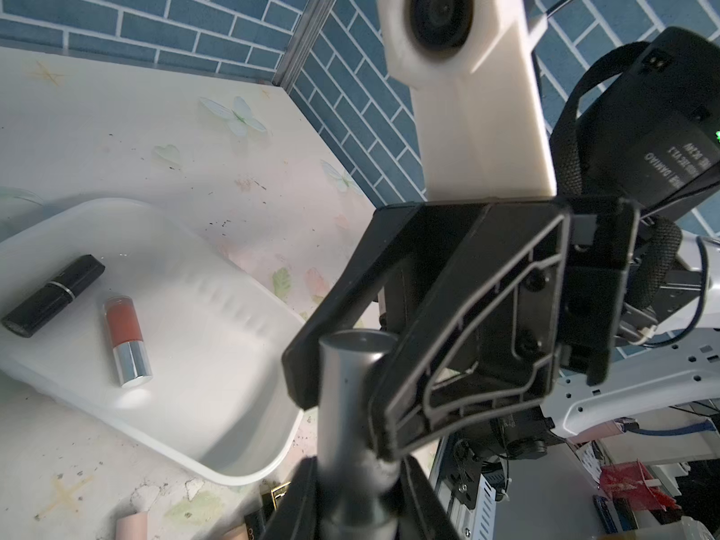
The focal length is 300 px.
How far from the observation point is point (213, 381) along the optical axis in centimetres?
29.7

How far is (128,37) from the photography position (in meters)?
0.457

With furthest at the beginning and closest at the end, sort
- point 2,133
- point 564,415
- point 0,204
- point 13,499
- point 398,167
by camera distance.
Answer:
1. point 398,167
2. point 564,415
3. point 2,133
4. point 0,204
5. point 13,499

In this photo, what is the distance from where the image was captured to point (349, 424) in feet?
0.226

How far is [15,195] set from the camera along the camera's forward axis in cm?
27.6

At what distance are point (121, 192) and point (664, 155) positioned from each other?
17.70 inches

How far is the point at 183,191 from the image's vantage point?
1.305ft

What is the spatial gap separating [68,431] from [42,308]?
9.0 cm

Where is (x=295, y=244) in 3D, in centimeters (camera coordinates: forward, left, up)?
(48.2, 10.4, 3.6)

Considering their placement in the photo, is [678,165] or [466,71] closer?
[466,71]

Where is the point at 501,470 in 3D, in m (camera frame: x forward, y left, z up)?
(0.472, -0.227, -0.303)

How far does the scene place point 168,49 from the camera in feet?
1.672

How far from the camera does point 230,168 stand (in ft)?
1.559

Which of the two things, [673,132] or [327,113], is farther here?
[327,113]

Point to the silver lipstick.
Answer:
(353, 374)

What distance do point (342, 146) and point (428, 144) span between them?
2.213ft

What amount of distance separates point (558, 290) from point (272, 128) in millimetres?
631

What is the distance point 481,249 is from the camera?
0.282 feet
